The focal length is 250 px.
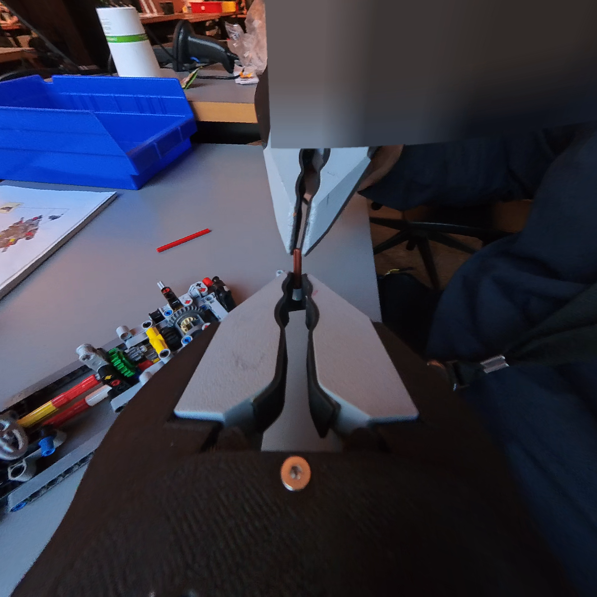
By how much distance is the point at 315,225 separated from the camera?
131 mm

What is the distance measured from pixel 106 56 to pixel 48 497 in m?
0.960

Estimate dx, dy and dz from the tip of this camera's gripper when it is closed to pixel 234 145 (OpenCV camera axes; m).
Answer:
(-0.129, -0.291, 0.350)

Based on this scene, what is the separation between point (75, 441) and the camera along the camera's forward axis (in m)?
0.159

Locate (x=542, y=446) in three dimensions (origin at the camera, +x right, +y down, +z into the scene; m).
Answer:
(0.139, 0.084, 0.142)

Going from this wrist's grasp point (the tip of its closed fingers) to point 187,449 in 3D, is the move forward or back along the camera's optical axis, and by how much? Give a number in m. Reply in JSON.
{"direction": "back", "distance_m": 0.095}

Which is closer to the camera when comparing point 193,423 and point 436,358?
point 193,423

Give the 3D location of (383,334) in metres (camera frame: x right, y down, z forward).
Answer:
(0.030, 0.013, 0.090)

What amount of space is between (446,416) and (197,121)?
63.7 centimetres

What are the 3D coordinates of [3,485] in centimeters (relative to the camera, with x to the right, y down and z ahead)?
(-16.0, 10.2, 13.6)

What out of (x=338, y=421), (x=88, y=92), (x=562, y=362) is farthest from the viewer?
(x=88, y=92)

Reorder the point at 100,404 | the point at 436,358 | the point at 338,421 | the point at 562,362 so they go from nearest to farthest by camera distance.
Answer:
1. the point at 338,421
2. the point at 562,362
3. the point at 100,404
4. the point at 436,358

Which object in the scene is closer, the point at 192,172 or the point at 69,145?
the point at 69,145

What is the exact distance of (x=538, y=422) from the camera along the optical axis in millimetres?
147

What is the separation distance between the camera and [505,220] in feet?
1.105

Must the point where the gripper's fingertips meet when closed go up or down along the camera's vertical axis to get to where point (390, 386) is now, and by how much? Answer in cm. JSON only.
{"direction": "down", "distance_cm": 4.0}

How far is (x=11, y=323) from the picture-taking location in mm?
219

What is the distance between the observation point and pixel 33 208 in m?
0.340

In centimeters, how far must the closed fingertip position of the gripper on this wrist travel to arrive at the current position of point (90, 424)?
16.9

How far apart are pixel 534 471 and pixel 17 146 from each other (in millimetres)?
644

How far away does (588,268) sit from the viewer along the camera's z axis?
15.6cm

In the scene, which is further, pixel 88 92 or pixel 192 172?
pixel 88 92

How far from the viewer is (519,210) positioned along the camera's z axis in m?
0.340

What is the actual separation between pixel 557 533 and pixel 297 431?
0.479 ft

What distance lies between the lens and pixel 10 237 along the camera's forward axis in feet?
0.972

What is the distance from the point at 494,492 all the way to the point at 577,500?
0.143 meters

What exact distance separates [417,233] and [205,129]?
893mm
